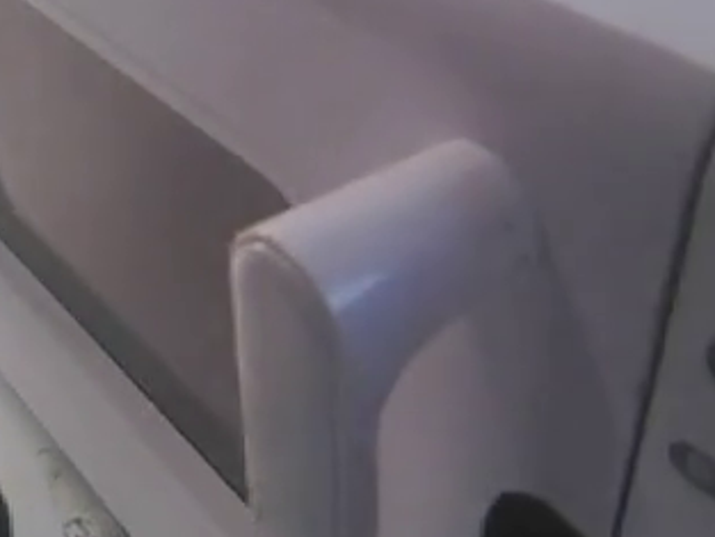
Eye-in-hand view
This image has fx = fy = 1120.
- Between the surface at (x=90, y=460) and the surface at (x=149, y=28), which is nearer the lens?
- the surface at (x=149, y=28)
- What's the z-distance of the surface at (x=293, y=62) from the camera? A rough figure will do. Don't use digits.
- one hundred fifty-nine millimetres
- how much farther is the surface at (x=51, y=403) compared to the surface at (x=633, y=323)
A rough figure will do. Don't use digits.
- two hundred forty-two millimetres
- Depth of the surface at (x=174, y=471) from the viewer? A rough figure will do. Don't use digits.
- three hundred three millimetres
